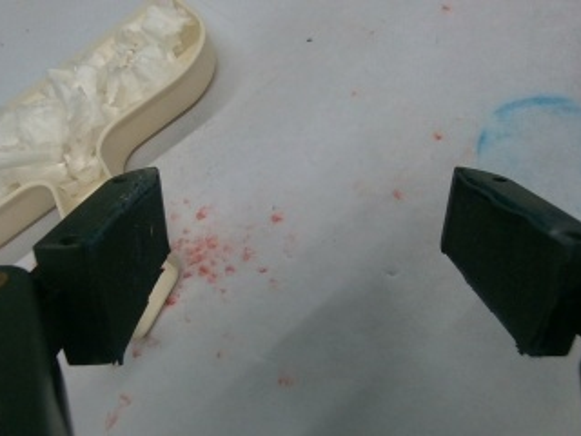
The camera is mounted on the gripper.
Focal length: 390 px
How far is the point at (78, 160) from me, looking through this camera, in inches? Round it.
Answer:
about 7in
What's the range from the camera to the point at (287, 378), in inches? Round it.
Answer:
about 5in
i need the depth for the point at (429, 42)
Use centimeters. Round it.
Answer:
about 17cm
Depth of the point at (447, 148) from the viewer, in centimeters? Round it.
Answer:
about 15cm
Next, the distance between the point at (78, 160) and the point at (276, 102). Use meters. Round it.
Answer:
about 0.09m
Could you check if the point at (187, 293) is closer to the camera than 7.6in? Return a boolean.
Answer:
true
